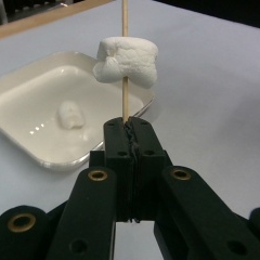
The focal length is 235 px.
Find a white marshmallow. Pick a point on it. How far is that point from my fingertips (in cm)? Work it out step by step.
Where the fingertips would meet: pixel (124, 143), depth ≈ 11.2 cm
White marshmallow: pixel (128, 60), depth ≈ 13.5 cm
Forward = object depth − fingertip depth = 13.5 − 11.2 = 2.3 cm
Right of the fingertips ≈ 0.5 cm
Down from the fingertips ≈ -4.6 cm
Straight-line distance = √(forward² + right² + down²) = √(2.3² + 0.5² + (-4.6)²) = 5.2 cm
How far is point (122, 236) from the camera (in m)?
0.160
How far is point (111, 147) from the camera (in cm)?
8.5
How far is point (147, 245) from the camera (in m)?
0.157
